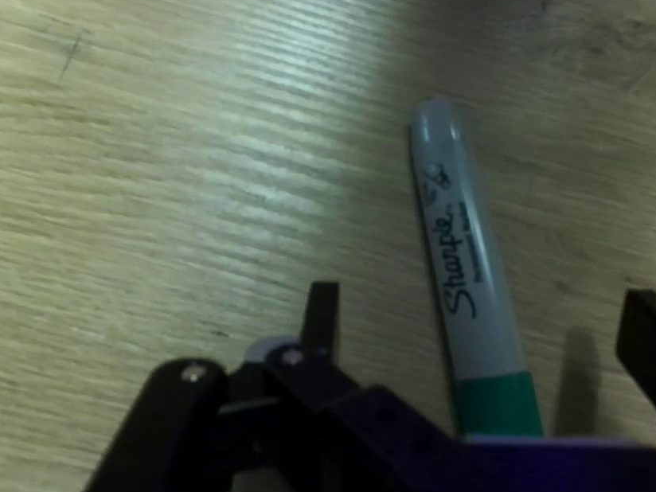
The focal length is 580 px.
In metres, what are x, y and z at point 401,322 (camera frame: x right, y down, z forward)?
(0.022, 0.023, 0.176)

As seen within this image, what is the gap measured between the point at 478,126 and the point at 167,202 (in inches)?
4.10

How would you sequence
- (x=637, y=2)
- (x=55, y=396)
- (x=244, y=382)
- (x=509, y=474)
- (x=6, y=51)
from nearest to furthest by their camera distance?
(x=509, y=474)
(x=244, y=382)
(x=55, y=396)
(x=6, y=51)
(x=637, y=2)

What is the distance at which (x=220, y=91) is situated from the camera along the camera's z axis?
0.630 ft

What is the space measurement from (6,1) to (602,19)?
20.4 centimetres

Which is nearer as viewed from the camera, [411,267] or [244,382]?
[244,382]

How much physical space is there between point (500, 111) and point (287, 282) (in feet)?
0.306

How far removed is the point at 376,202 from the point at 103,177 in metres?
0.083

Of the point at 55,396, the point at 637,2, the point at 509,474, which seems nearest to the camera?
the point at 509,474

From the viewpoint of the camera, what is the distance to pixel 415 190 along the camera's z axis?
188 mm

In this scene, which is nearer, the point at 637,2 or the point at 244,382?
the point at 244,382

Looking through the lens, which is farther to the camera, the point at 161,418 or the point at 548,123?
the point at 548,123

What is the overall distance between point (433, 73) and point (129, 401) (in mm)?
141

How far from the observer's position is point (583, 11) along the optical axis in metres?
0.210

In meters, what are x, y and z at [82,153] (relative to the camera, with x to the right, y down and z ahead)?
(-0.075, -0.028, 0.183)

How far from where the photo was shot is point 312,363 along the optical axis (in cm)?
11.6

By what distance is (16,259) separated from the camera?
17.3 centimetres

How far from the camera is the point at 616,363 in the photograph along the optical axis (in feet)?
0.582

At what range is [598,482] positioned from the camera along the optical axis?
85 millimetres

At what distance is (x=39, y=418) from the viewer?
16.2 cm

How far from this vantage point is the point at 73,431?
16.2cm

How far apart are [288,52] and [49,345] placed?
0.117 metres

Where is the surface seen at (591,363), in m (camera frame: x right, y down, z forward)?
(0.082, 0.037, 0.177)
